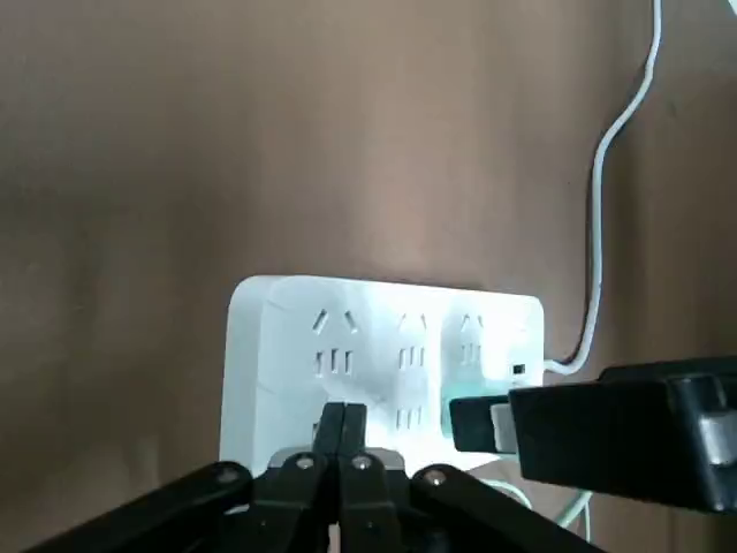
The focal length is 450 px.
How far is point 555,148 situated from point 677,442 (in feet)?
0.89

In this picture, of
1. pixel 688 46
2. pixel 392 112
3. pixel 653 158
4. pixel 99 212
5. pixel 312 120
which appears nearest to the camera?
pixel 99 212

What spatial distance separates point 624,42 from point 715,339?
0.47 m

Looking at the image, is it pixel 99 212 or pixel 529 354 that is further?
pixel 529 354

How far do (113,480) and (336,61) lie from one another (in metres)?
0.18

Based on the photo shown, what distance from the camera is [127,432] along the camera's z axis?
0.14 m

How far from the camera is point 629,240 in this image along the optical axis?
1.423 feet

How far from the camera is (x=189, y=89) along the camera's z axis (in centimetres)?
15.7

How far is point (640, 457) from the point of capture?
123mm

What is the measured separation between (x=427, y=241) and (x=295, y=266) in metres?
0.08

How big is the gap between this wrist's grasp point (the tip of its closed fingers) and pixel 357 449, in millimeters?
39

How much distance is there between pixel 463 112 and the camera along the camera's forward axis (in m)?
0.26

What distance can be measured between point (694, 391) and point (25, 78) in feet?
0.66

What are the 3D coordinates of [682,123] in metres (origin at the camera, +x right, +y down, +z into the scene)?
(0.401, -0.204, 0.569)

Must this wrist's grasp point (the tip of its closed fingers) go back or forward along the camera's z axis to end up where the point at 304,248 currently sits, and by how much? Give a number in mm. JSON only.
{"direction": "forward", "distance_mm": 31}

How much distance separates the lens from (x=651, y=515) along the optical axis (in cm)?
46.4

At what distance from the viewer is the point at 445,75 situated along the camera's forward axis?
0.25 metres

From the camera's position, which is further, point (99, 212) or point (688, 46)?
point (688, 46)

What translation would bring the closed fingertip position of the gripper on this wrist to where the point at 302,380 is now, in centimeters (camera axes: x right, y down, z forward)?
(-1.5, -1.8, -0.6)

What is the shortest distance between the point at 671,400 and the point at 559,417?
1.44 inches

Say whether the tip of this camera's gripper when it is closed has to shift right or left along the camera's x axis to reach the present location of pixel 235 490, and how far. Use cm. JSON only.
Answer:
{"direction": "left", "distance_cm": 2.2}

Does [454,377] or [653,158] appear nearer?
[454,377]

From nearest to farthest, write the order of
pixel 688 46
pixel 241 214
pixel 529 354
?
pixel 241 214, pixel 529 354, pixel 688 46

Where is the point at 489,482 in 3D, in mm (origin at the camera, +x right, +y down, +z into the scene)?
(73, 121, 271)

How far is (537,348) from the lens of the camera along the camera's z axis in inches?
9.90

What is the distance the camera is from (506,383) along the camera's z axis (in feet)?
0.75

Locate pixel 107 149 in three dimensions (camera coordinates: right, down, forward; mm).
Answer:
(-83, -42, 139)
